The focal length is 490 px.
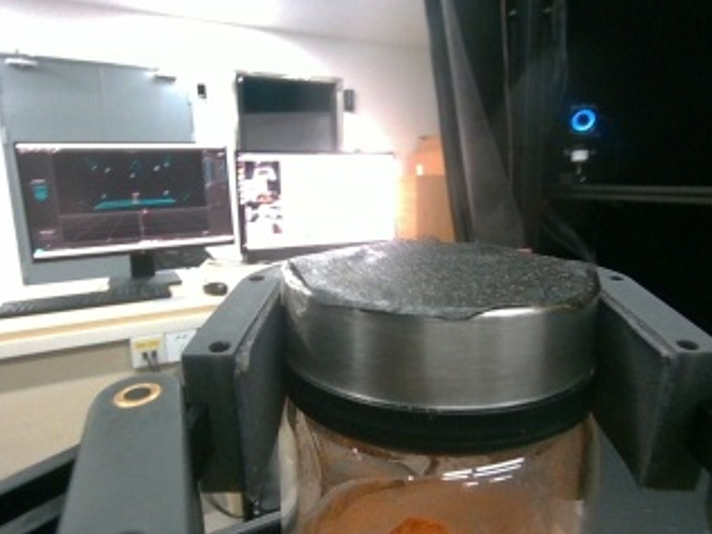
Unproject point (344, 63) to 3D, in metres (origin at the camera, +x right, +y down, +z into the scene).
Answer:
(-0.089, -1.701, 4.094)

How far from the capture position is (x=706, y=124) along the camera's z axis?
1.045 m

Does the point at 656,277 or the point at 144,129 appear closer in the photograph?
the point at 656,277

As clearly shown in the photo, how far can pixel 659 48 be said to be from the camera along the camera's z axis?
3.677 feet

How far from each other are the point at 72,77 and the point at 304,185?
255.3cm

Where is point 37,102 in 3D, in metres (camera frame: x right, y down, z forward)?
(-2.102, -1.092, 3.334)

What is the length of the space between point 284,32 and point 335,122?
788mm

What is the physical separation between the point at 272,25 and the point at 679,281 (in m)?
3.558

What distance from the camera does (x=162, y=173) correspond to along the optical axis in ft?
5.323

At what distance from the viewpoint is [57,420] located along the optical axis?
1.280 m

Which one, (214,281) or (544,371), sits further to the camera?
(214,281)

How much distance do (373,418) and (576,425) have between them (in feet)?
0.110

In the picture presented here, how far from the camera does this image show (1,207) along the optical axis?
3320mm

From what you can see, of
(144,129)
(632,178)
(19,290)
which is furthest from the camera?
(144,129)

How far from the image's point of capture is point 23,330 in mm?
1226

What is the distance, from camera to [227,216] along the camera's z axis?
174.1cm

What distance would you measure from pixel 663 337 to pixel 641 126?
1356 mm

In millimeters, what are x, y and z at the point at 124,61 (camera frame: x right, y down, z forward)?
(-1607, -1434, 3486)

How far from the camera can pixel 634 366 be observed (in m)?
0.075

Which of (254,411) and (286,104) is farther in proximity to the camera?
(286,104)

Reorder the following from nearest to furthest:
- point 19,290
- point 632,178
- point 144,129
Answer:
point 632,178 < point 19,290 < point 144,129

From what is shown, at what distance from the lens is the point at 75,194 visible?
1.524m

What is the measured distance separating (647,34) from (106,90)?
342.7 cm
